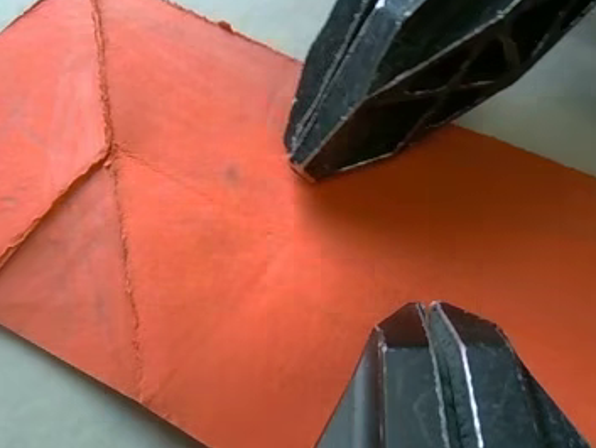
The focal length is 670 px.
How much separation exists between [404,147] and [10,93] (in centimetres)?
7.6

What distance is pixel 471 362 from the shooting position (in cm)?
6.9

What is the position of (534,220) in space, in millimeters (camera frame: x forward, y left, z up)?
(110, -40, 1)

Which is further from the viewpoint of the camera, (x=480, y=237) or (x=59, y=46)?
(x=59, y=46)

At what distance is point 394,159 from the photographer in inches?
4.69

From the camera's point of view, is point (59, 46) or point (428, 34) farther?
point (59, 46)

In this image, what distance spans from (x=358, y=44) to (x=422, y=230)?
32 mm

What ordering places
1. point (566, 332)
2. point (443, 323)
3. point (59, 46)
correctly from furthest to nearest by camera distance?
point (59, 46) → point (566, 332) → point (443, 323)

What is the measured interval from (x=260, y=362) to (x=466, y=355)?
0.121ft

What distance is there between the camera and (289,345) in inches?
3.91

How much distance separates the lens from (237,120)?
0.129 m

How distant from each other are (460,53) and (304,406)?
0.057 metres

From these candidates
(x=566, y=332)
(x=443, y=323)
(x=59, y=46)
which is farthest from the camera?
(x=59, y=46)

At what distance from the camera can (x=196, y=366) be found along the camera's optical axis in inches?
3.91

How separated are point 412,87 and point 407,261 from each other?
0.090 ft

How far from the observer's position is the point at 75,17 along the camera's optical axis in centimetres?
14.8

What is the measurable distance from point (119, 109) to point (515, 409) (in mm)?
94

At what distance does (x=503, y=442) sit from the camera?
0.200ft

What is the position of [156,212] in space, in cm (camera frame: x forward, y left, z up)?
(11.7, 2.4, 0.2)

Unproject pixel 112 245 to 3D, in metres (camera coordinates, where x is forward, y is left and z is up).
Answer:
(0.113, 0.030, -0.004)

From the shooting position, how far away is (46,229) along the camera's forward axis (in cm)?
11.4

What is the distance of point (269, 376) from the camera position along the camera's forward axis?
0.311ft

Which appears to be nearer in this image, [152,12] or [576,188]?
[576,188]
